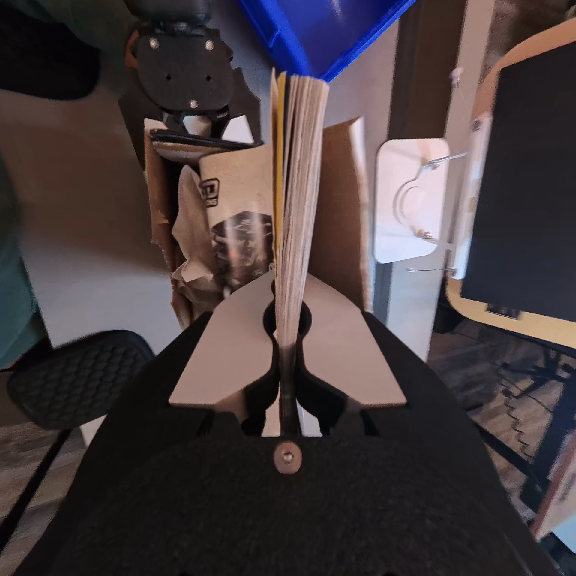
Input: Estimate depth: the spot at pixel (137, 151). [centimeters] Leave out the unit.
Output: 20.6
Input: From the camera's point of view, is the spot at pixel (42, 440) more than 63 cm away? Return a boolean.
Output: true
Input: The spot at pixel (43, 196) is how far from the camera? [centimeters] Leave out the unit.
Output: 30.3
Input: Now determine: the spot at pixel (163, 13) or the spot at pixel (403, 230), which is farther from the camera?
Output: spot at pixel (403, 230)
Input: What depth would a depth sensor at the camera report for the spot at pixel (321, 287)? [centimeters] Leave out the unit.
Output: 11.0
